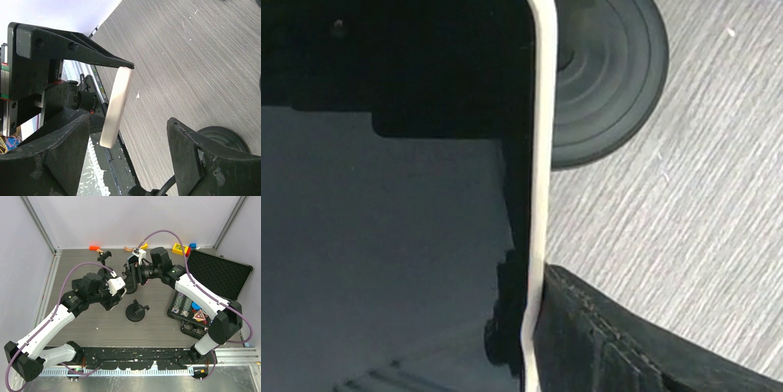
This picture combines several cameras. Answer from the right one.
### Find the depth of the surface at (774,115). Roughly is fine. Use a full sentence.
The estimated depth of the surface at (774,115) from the camera is 0.36 meters.

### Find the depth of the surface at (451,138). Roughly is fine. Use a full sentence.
The estimated depth of the surface at (451,138) from the camera is 0.10 meters.

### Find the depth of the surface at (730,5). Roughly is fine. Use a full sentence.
The estimated depth of the surface at (730,5) from the camera is 0.36 meters.

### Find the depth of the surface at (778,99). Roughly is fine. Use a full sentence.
The estimated depth of the surface at (778,99) from the camera is 0.36 meters.

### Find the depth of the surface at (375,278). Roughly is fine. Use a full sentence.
The estimated depth of the surface at (375,278) from the camera is 0.12 meters.

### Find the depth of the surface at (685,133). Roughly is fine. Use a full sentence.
The estimated depth of the surface at (685,133) from the camera is 0.36 meters.

